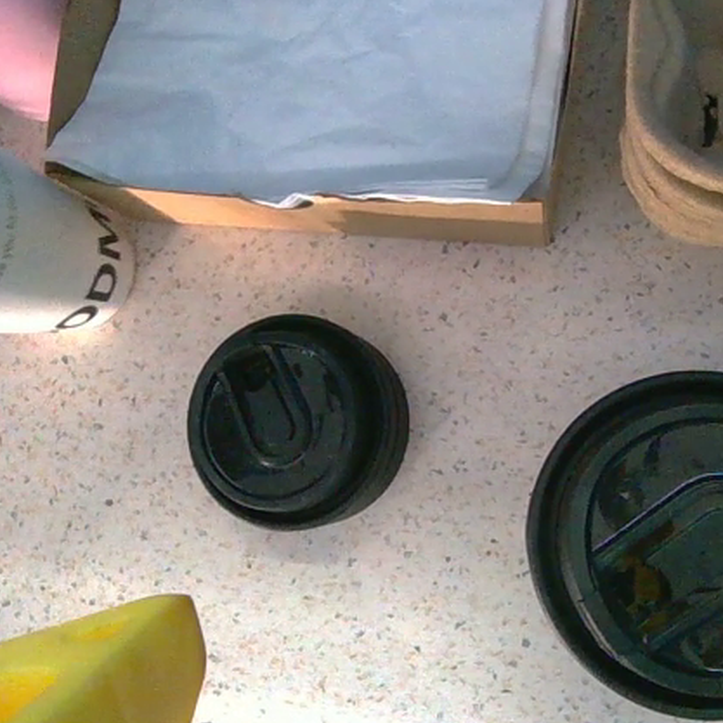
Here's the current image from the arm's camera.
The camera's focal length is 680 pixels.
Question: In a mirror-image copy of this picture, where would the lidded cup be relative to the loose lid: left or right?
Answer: left

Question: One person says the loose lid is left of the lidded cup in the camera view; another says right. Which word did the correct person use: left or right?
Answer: left

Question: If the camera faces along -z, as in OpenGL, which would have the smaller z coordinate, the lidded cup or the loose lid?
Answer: the loose lid

